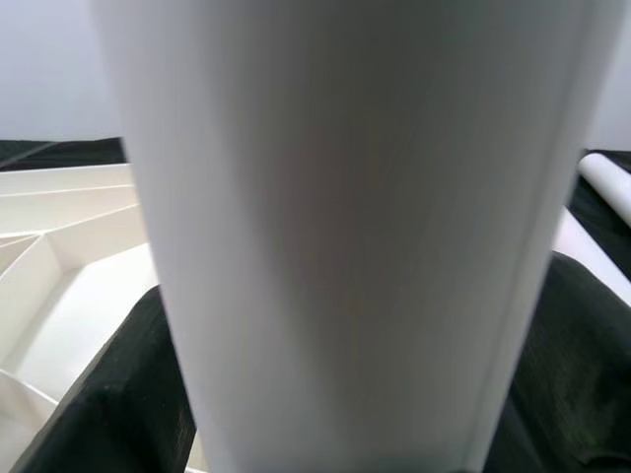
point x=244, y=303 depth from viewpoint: 0.054 m
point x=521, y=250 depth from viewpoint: 0.070 m
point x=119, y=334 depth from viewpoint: 0.066 m
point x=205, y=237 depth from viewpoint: 0.052 m
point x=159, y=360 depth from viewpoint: 0.063 m
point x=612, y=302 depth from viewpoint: 0.064 m
